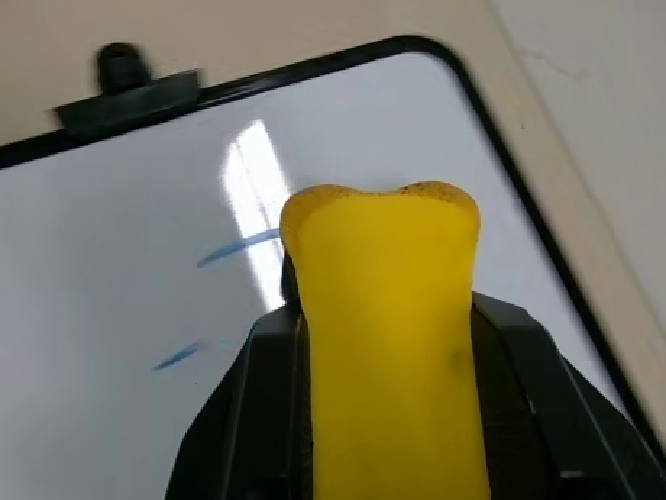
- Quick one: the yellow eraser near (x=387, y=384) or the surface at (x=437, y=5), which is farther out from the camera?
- the surface at (x=437, y=5)
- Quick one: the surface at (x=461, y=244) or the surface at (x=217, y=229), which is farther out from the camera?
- the surface at (x=217, y=229)
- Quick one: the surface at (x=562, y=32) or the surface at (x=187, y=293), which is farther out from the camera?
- the surface at (x=562, y=32)
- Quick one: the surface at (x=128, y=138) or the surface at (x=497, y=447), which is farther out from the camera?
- the surface at (x=128, y=138)
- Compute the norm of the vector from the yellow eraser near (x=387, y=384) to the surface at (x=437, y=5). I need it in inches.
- 4.2 inches
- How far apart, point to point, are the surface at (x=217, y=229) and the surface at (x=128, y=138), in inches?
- 1.1 inches
